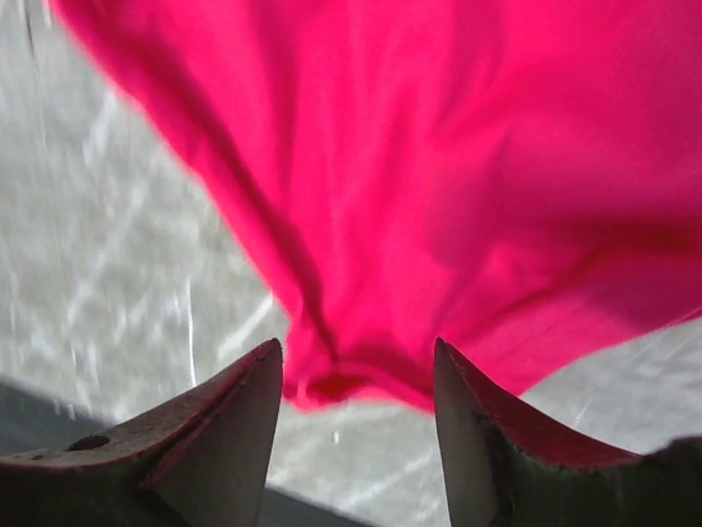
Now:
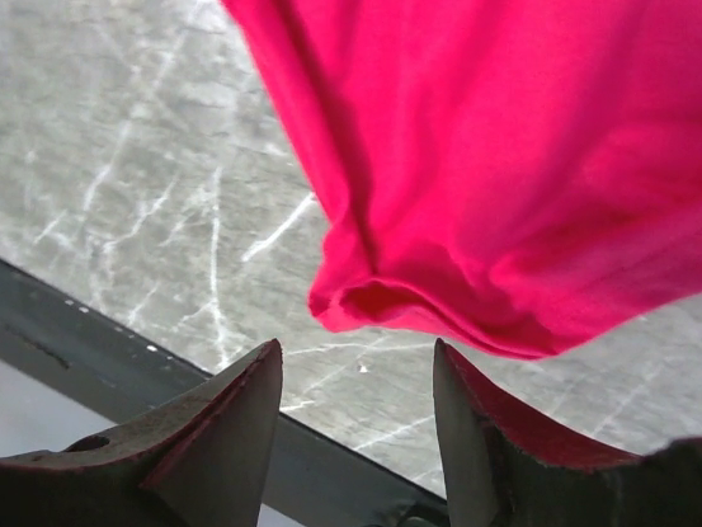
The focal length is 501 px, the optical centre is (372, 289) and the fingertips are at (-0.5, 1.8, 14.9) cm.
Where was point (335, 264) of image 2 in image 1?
[300, 353]
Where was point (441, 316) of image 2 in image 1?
[394, 388]
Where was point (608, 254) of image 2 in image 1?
[521, 324]
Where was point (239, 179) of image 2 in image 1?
[207, 286]
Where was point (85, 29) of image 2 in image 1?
[63, 182]
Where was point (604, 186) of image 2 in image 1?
[504, 276]
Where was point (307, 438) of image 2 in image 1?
[295, 504]
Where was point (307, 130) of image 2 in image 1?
[261, 248]
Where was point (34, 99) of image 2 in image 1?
[18, 237]
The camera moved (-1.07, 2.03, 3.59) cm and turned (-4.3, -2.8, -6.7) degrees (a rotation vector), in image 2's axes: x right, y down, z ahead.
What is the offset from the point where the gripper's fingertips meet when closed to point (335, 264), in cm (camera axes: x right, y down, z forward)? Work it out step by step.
In image 1: (300, 353)
Lens distortion: small
With the camera's turn undone = (300, 353) rotated by (4.3, 2.8, 6.7) degrees = (320, 308)
Disparity in y = 308 - 264 = 44 px
Pixels from centre = 308 - 289 = 19 px
Depth = (focal length · move down - pixels from centre · move ahead) / disparity = (501 · 2.03 - 19 · 3.59) / 44 = (1017.03 - 68.21) / 44 = 948.82 / 44 = 21.6 cm
Right of the camera = (x - centre x) · depth / focal length = (335 - 372) · 21.6 / 501 = -1.6 cm
Down from the camera = (y - centre y) · depth / focal length = (264 - 289) · 21.6 / 501 = -1.1 cm
From the fingertips = (right, down, depth) - fingertips = (-1.6, -1.1, 21.6) - (-0.5, 1.8, 14.9) = (-1.1, -2.9, 6.7) cm
Would the fingertips close on that exact spot? no
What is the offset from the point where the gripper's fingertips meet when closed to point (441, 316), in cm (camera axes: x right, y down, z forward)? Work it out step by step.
In image 1: (394, 388)
Lens distortion: small
With the camera's turn undone = (394, 388) rotated by (4.3, 2.8, 6.7) degrees = (409, 353)
Disparity in y = 353 - 316 = 37 px
Pixels from centre = 353 - 289 = 64 px
Depth = (focal length · move down - pixels from centre · move ahead) / disparity = (501 · 2.03 - 64 · 3.59) / 37 = (1017.03 - 229.76) / 37 = 787.27 / 37 = 21.3 cm
Right of the camera = (x - centre x) · depth / focal length = (441 - 372) · 21.3 / 501 = 2.9 cm
Down from the camera = (y - centre y) · depth / focal length = (316 - 289) · 21.3 / 501 = 1.1 cm
From the fingertips = (right, down, depth) - fingertips = (2.9, 1.1, 21.3) - (-0.5, 1.8, 14.9) = (3.4, -0.7, 6.4) cm
Would the fingertips close on that exact spot? no
